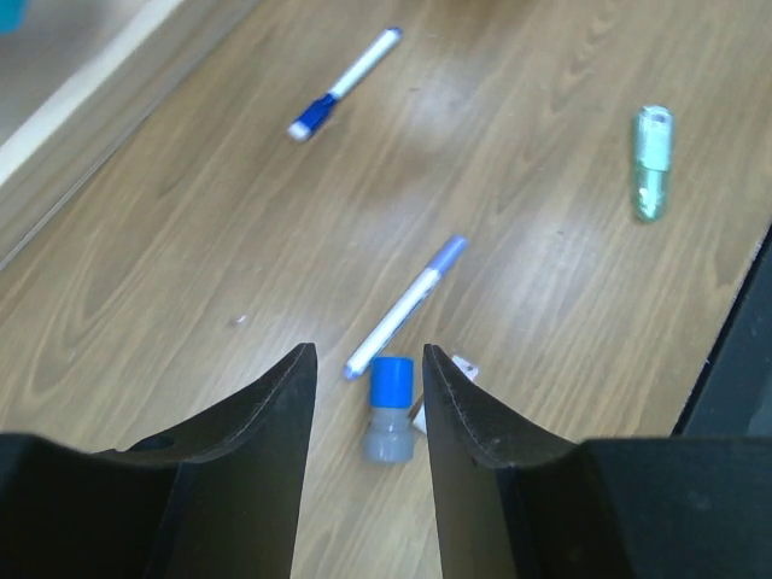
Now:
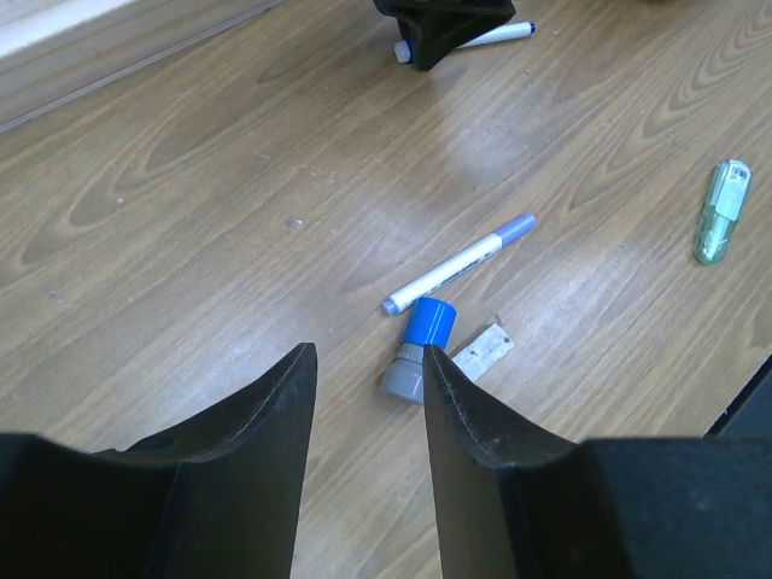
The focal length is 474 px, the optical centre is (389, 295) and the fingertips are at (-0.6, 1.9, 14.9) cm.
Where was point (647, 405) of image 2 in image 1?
[627, 380]
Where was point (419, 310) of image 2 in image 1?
[376, 372]
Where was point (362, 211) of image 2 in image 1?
[297, 288]
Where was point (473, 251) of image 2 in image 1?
[414, 292]
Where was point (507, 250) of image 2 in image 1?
[447, 277]
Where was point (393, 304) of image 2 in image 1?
[352, 371]
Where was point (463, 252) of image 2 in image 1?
[405, 295]
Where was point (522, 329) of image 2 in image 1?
[484, 350]
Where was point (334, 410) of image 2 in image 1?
[330, 483]
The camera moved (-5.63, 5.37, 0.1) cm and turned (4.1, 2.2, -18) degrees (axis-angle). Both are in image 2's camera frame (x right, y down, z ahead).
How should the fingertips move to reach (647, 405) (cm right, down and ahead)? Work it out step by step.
In image 1: (627, 380)
Lens distortion: small
Without the rotation = (627, 380) rotated by (-4.1, -2.2, 18) degrees = (567, 481)
Parallax in x = 567 - 647 = -80 px
Pixels from centre = 567 - 389 = 178 px
Depth = (focal length · move right - pixels from centre · move ahead) / parallax = (474 · (-5.63) - 178 · 0.1) / (-80) = (-2668.62 - 17.8) / (-80) = -2686.42 / (-80) = 33.6 cm
Right of the camera ≈ 18.5 cm
Down from the camera ≈ 7.9 cm
From the fingertips = (right, down, depth) - fingertips = (18.5, 7.9, 33.6) - (-0.6, 1.9, 14.9) = (19.1, 6.0, 18.7) cm
If I closed now, would that point be between the fingertips? no
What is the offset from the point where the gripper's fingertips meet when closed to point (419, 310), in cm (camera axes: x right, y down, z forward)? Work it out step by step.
In image 1: (376, 372)
Lens distortion: small
Without the rotation = (376, 372) rotated by (-4.1, -2.2, 18) degrees = (329, 396)
Parallax in x = 329 - 419 = -90 px
Pixels from centre = 329 - 389 = -60 px
Depth = (focal length · move right - pixels from centre · move ahead) / parallax = (474 · (-5.63) - (-60) · 0.1) / (-90) = (-2668.62 - (-6)) / (-90) = -2662.62 / (-90) = 29.6 cm
Right of the camera = (x - centre x) · depth / focal length = (419 - 389) · 29.6 / 474 = 1.9 cm
Down from the camera = (y - centre y) · depth / focal length = (310 - 295) · 29.6 / 474 = 0.9 cm
From the fingertips = (right, down, depth) - fingertips = (1.9, 0.9, 29.6) - (-0.6, 1.9, 14.9) = (2.5, -1.0, 14.7) cm
If I closed now, would that point be between the fingertips? no
